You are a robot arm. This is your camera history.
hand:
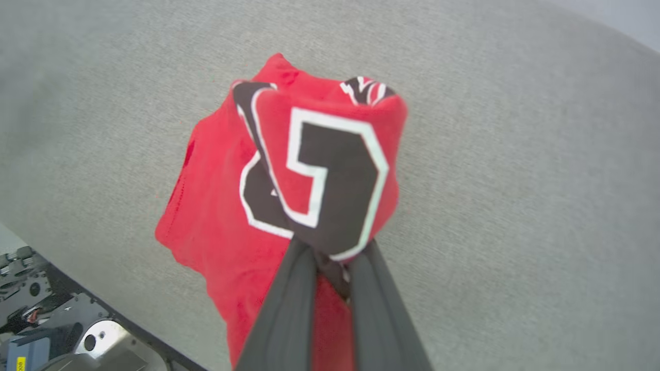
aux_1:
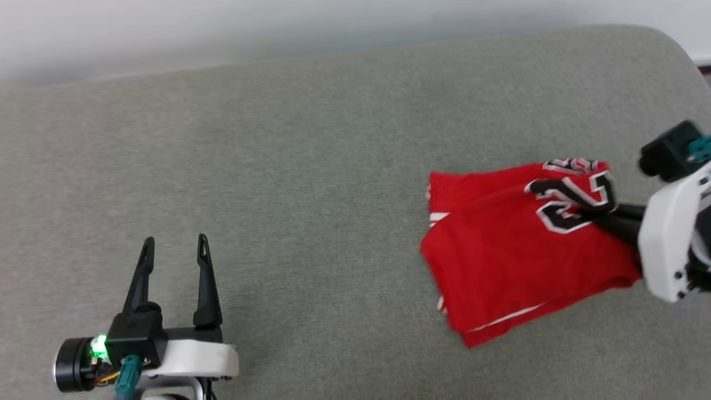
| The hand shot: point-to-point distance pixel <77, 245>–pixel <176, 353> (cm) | 14.8 |
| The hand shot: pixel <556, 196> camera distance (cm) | 21.9 |
